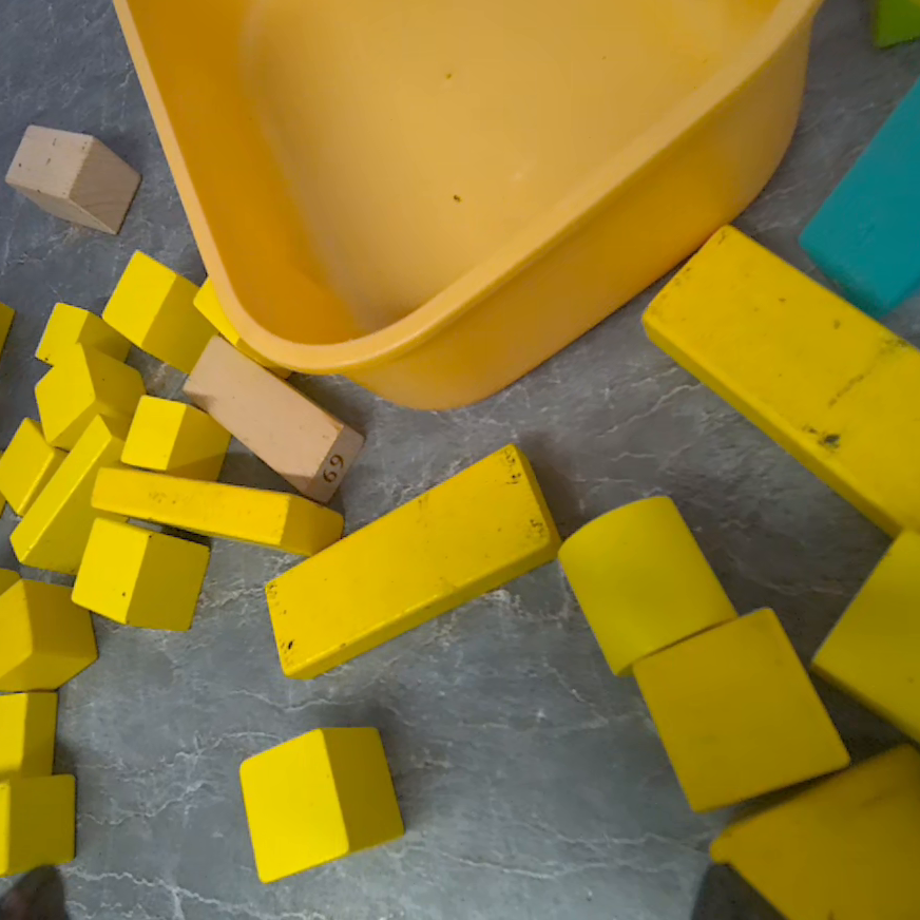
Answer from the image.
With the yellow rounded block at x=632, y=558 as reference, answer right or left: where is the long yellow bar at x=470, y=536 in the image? Left.
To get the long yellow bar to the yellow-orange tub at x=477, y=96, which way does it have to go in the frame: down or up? Up.
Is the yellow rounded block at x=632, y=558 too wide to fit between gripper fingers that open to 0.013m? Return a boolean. True
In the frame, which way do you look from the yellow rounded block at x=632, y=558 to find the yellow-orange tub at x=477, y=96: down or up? Up.
